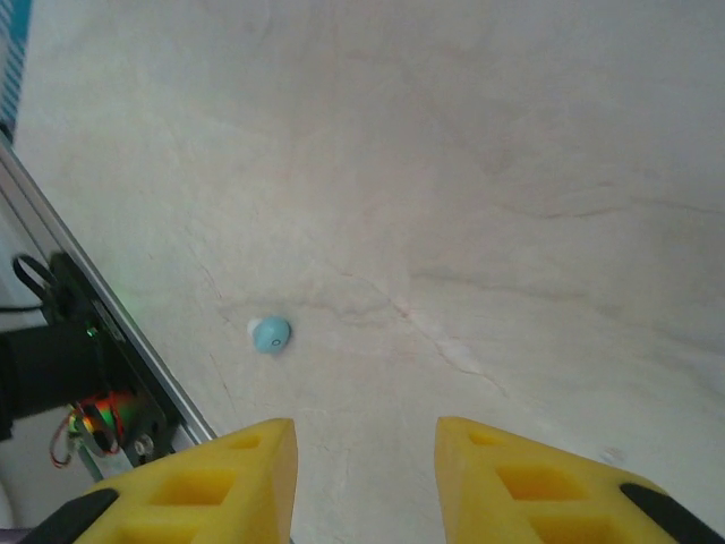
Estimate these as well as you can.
The width across the loose earbud near (270, 334) works out to 2.1 cm.
The distance between the lens and the desk near (510, 170) is 15.8 cm.
The real-world distance between the loose earbud near (270, 334) and the desk near (510, 170) is approximately 13.6 cm.
